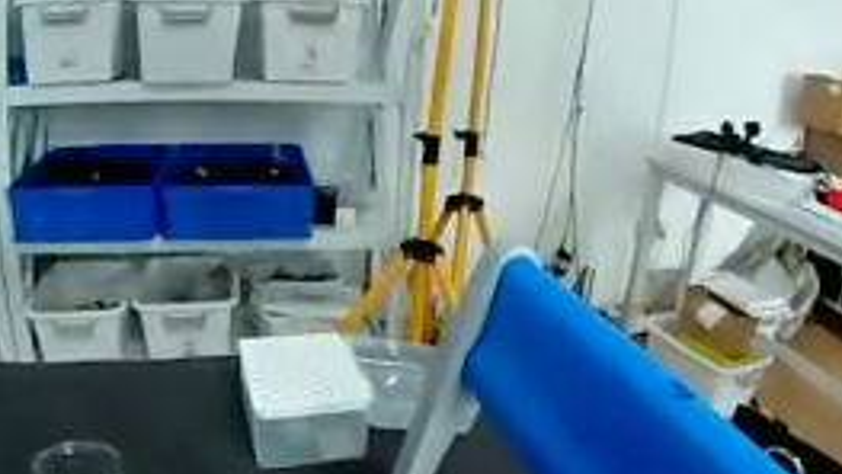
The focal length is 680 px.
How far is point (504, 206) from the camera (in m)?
2.636
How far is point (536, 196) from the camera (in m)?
2.657
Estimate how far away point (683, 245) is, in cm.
297.3
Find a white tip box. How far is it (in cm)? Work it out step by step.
Pixel: (302, 395)
Edge pixels: (246, 405), (373, 393)
Span in the image = √((373 - 246)² + (405 - 393)²) = 128 px
True span ≈ 11.1 cm
Distance from the camera = focal length × true span / span in the image = 680 × 11.1 / 128 = 59.0 cm
